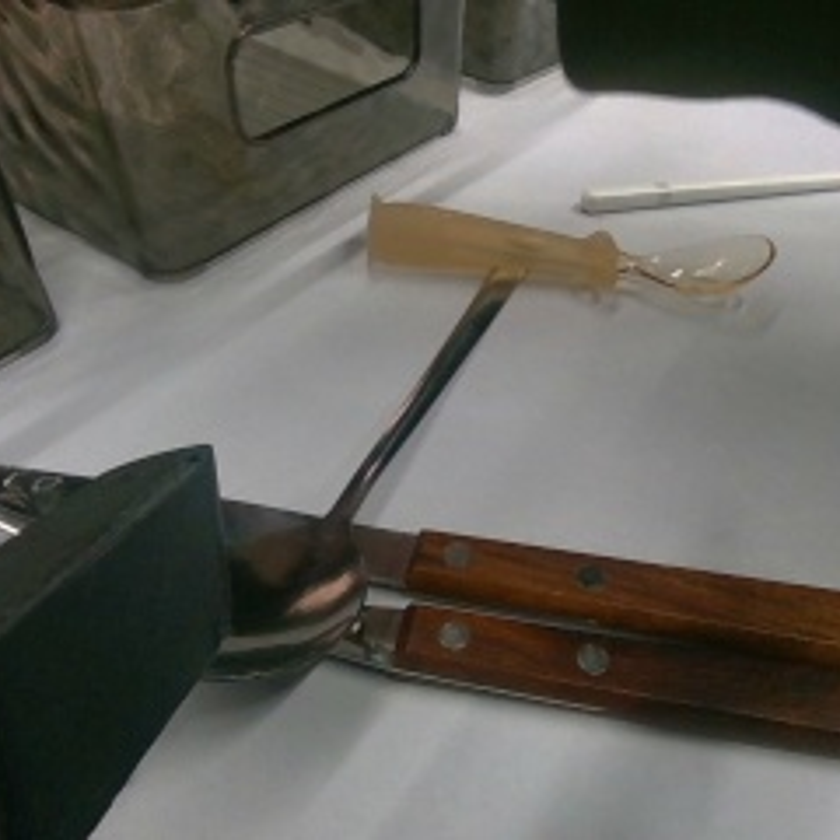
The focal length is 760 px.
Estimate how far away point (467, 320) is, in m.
0.227
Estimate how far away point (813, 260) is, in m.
0.276
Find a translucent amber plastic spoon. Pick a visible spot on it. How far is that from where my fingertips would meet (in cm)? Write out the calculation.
Where the fingertips would meet: at (589, 471), depth ~ 11.4 cm
Translucent amber plastic spoon: at (428, 236), depth ~ 23.6 cm
Forward = object depth - fingertip depth = 23.6 - 11.4 = 12.2 cm
Right of the fingertips ~ -3.9 cm
Down from the fingertips ~ -6.5 cm
Distance = sqrt(forward**2 + right**2 + down**2) = sqrt(12.2**2 + (-3.9)**2 + (-6.5)**2) = 14.4 cm
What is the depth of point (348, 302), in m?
0.226
